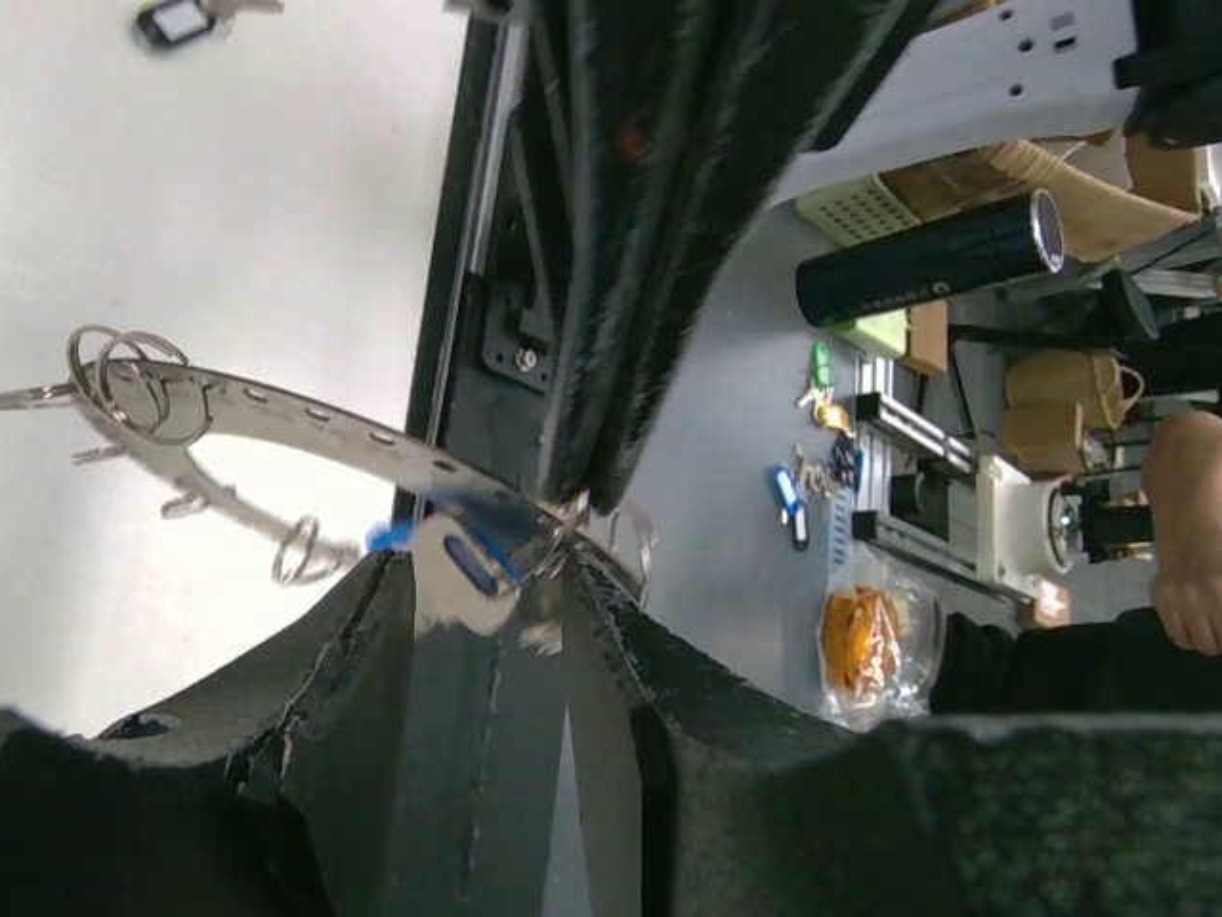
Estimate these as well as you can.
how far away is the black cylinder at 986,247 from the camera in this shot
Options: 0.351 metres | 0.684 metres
0.684 metres

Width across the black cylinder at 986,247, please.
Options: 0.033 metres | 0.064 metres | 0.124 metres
0.064 metres

